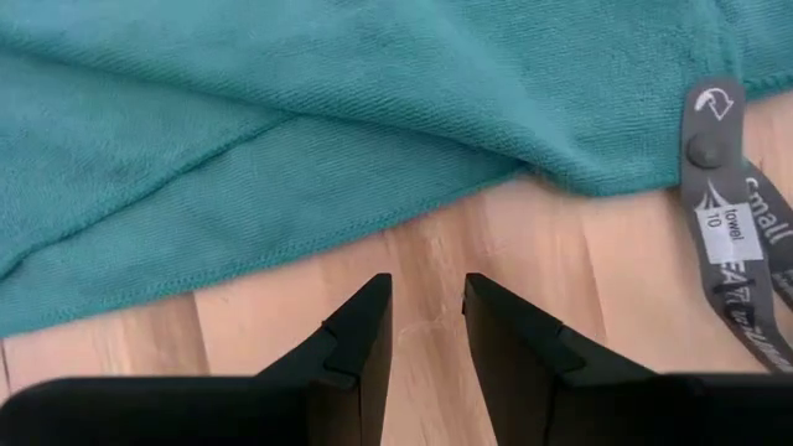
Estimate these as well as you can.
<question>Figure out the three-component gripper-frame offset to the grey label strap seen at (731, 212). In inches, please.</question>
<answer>right 3.5 inches, up 0.7 inches, forward 0.7 inches</answer>
